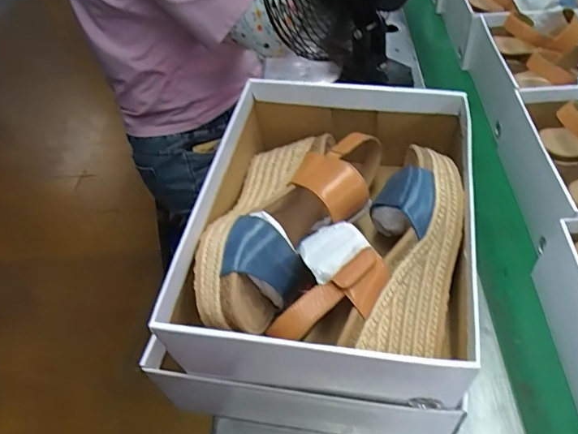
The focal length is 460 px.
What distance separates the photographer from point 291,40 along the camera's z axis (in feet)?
1.957

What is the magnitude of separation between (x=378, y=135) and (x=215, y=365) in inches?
10.92

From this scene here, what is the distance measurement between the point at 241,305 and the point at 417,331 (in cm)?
13.4

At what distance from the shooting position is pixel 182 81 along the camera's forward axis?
0.813 m

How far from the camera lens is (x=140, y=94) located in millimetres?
809

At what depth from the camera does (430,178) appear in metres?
0.378

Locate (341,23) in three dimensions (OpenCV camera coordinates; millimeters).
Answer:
(73, -267, 625)

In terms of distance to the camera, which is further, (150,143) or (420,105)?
(150,143)

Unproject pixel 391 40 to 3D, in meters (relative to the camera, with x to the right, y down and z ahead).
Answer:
(0.205, -0.349, 0.891)

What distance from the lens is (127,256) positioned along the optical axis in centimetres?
172.2

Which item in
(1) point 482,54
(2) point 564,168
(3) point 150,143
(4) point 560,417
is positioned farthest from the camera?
(3) point 150,143

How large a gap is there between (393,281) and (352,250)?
41 millimetres

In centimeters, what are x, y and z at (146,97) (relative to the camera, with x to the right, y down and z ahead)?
(-24.2, -20.5, 81.4)

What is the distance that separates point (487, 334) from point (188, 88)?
2.051 feet

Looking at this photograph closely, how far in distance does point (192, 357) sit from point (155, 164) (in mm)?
611

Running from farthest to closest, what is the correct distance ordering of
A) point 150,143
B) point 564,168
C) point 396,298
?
point 150,143 > point 564,168 > point 396,298

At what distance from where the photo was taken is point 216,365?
1.148 ft

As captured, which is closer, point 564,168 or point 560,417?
point 560,417

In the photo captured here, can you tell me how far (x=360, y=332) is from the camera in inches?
13.09

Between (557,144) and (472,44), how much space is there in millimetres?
304

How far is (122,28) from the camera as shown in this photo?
0.746m

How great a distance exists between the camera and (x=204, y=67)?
812 millimetres

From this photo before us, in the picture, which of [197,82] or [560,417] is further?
[197,82]
